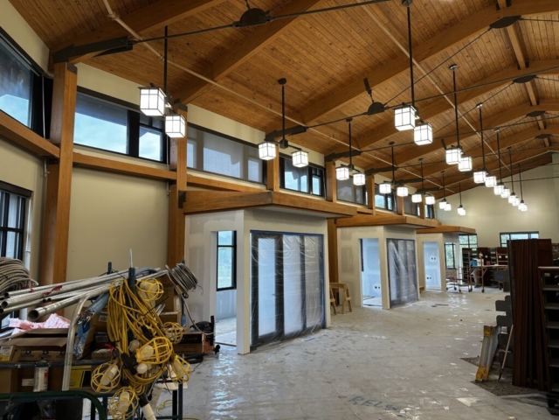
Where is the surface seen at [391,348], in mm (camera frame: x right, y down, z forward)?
(1864, 2299, 5910)

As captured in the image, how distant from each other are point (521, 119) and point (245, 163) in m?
9.22

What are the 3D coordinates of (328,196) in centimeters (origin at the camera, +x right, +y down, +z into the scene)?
(150, -41, 1085)

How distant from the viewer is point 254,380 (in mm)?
4527

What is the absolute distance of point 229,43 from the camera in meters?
6.12

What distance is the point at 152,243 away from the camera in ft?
21.2

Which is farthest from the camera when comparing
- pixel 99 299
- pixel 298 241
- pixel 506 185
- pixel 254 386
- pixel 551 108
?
pixel 506 185

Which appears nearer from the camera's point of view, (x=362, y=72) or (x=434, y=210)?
(x=362, y=72)

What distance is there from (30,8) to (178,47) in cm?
208

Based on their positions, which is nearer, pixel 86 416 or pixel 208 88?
pixel 86 416

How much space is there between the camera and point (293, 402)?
3852 millimetres

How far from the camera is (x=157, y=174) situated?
638 cm

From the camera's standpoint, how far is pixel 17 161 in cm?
431

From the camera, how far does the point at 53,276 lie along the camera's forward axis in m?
4.70

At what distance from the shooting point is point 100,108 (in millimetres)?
5867

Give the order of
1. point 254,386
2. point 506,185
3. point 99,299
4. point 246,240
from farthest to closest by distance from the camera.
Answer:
point 506,185, point 246,240, point 254,386, point 99,299

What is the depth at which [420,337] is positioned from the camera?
6.65 metres

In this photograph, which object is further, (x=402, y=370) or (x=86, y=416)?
(x=402, y=370)

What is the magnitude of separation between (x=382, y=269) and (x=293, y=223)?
4342 millimetres

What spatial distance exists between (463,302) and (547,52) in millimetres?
7119

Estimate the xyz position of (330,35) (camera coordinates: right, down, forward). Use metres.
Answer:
(0.91, -3.11, 6.36)

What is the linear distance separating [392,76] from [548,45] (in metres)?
3.12

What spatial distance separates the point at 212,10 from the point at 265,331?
519 centimetres
